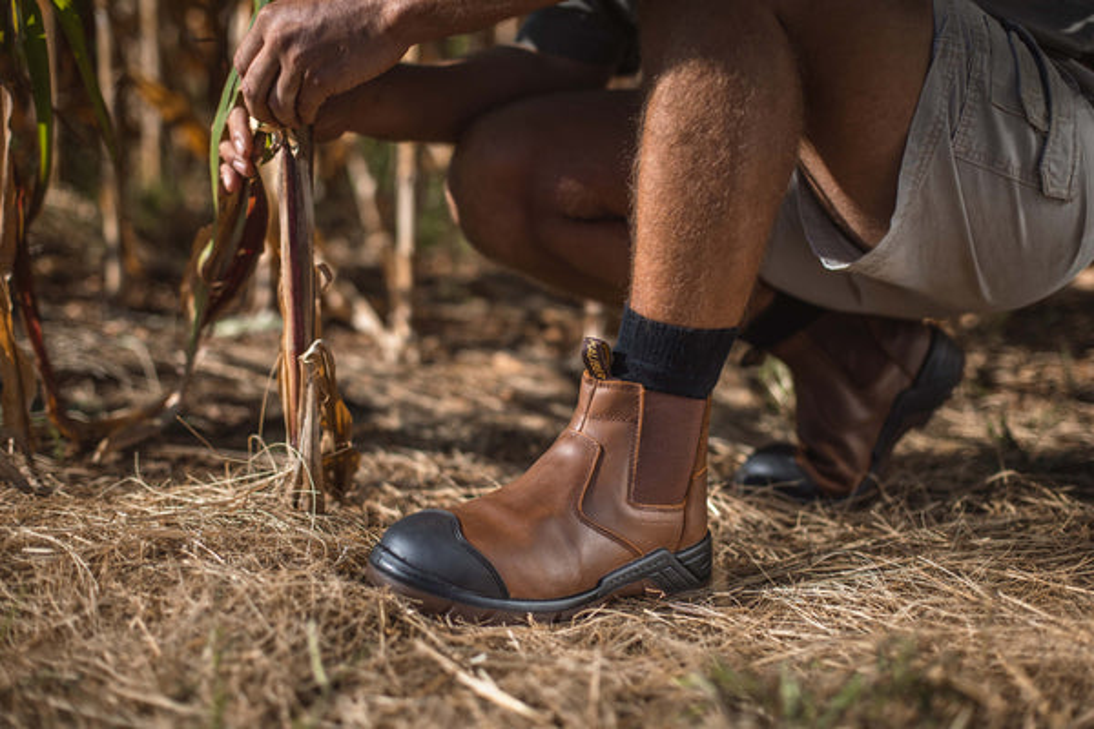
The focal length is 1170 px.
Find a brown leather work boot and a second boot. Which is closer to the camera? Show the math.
Brown leather work boot: pixel (569, 514), depth ~ 97.5 cm
Second boot: pixel (852, 400), depth ~ 126.2 cm
Compare the depths: 97.5 < 126.2
Closer to the camera: brown leather work boot
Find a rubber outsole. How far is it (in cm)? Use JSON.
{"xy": [507, 609], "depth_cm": 94.3}
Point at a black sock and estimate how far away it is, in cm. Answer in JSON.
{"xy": [670, 356], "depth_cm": 97.1}
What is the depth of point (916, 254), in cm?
106.4
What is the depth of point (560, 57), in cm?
133.1
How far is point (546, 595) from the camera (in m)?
0.95
